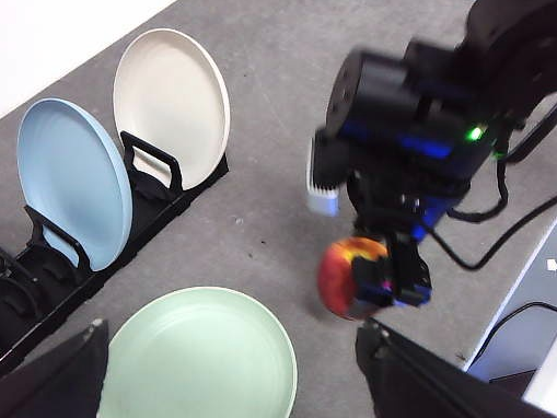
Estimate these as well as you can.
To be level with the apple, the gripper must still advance 292 millimetres.
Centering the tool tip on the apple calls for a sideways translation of 94 millimetres right.
